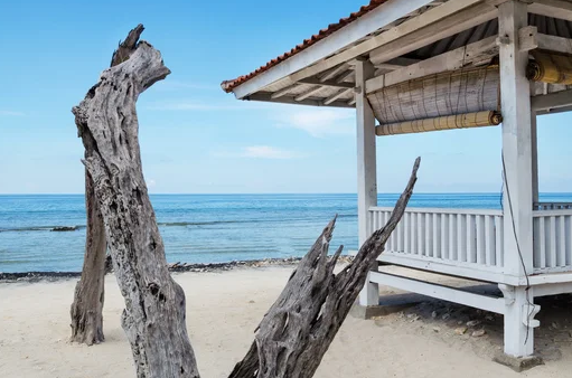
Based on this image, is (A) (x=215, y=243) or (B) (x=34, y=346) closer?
(B) (x=34, y=346)

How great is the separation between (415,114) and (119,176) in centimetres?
380

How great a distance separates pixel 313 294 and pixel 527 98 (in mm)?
2942

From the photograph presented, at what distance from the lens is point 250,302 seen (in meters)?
8.03

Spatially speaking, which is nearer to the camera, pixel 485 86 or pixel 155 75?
pixel 155 75

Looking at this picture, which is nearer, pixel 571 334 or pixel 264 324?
pixel 264 324

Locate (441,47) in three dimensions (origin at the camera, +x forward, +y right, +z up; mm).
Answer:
(6687, 2060, 1875)

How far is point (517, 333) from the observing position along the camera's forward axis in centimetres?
450

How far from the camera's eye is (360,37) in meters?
5.07

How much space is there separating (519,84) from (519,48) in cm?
31

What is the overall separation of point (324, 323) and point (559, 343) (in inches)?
138

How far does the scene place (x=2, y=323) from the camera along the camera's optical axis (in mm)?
7043

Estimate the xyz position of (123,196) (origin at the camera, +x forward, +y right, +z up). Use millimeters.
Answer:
(2744, -878, -39)

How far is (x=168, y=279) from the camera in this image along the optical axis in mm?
2732

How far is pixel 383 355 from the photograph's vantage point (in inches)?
202

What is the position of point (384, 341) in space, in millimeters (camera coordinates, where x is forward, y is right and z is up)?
(5502, 1063, -1649)

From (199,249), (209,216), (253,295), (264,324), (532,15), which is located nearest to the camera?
(264,324)

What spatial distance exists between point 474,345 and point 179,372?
3548 millimetres

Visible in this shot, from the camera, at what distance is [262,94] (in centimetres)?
789

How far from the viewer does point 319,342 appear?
8.55ft

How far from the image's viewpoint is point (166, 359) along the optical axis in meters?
2.61

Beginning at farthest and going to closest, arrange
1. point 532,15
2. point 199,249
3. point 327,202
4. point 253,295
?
point 327,202
point 199,249
point 253,295
point 532,15

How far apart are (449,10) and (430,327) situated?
135 inches
